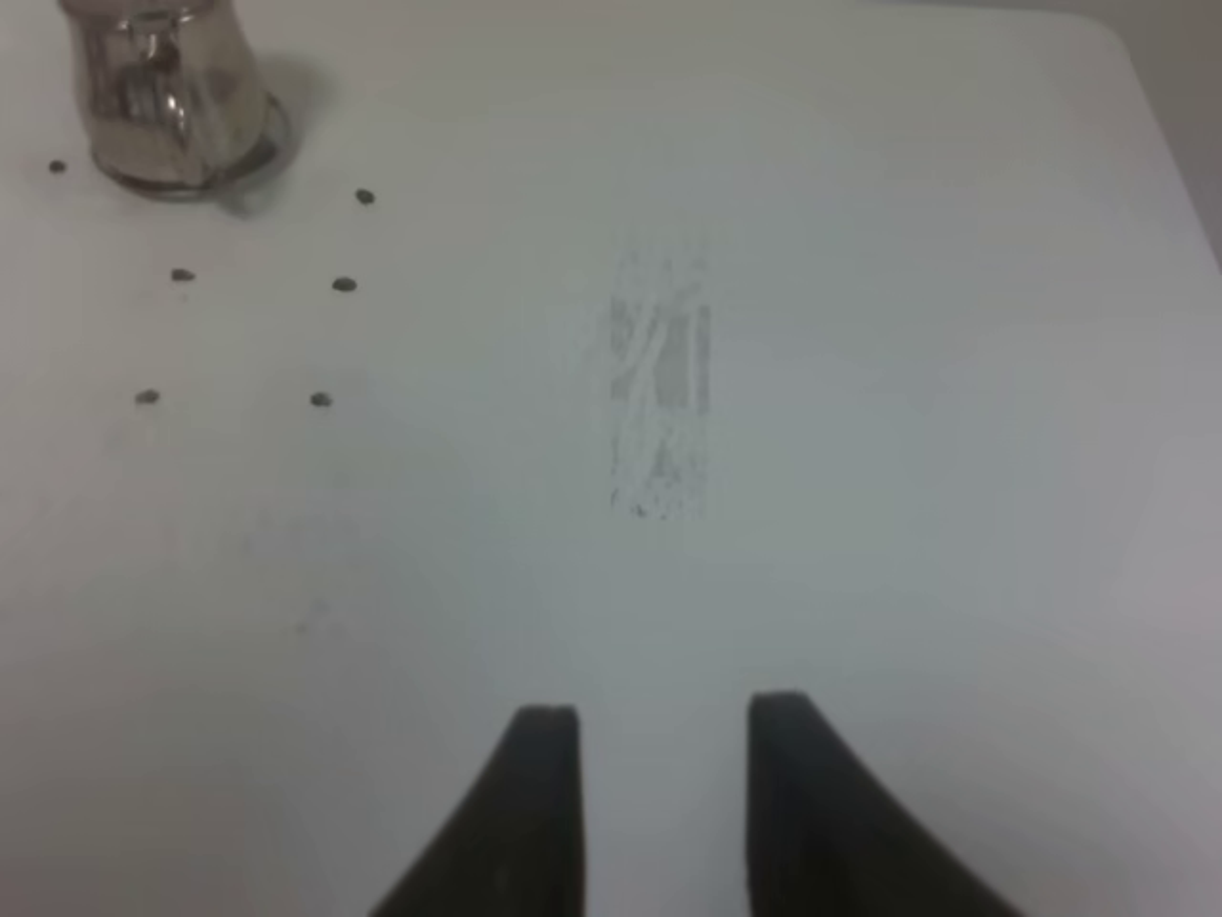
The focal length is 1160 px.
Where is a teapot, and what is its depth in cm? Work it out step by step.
Location: (163, 98)
Opposite edges: (79, 108), (263, 74)
Size in the image = √((263 − 79)² + (108 − 74)²) = 187 px
Physical size ≈ 8.1 cm
Distance from the camera = focal length × physical size ÷ size in the image = 1160 × 8.1 ÷ 187 = 50.2 cm
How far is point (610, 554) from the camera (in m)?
0.439
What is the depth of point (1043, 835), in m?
0.115
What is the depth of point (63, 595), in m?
0.420
